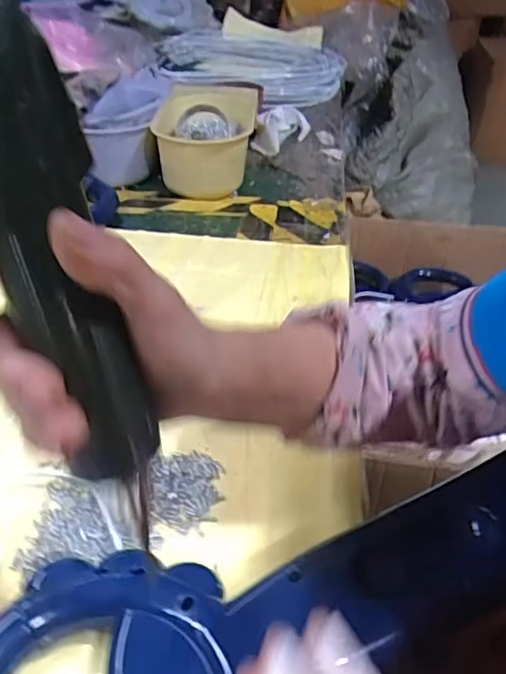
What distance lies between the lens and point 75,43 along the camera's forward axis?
1202 millimetres

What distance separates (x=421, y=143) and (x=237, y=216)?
63.32 inches

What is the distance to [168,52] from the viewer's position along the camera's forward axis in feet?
4.938

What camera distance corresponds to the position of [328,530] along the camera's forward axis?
0.403 meters

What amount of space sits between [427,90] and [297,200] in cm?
170.2

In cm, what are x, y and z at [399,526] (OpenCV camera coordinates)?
(8.8, 11.4, 35.8)

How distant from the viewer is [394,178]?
206.8cm

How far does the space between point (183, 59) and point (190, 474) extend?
138.7 cm

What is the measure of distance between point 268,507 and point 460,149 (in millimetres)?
2032

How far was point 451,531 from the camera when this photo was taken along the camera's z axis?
35.4 cm

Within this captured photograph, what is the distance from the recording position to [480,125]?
7.555 ft

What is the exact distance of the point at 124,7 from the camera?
1.557m

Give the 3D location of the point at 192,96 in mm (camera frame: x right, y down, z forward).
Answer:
(-101, -400, 975)

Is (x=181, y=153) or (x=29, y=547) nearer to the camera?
(x=29, y=547)

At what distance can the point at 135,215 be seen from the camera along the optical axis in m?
0.806

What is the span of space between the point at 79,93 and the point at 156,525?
0.767 meters

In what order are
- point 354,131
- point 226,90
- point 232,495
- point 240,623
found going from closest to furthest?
point 240,623 → point 232,495 → point 226,90 → point 354,131

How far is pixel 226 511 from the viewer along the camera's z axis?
0.405m

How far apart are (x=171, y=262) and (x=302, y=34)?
118.9cm

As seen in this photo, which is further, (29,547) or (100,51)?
(100,51)

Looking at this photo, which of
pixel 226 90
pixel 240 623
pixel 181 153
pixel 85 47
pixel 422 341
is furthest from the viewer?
pixel 85 47

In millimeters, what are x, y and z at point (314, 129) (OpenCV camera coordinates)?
(113, -383, 1085)

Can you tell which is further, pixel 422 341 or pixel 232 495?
pixel 232 495
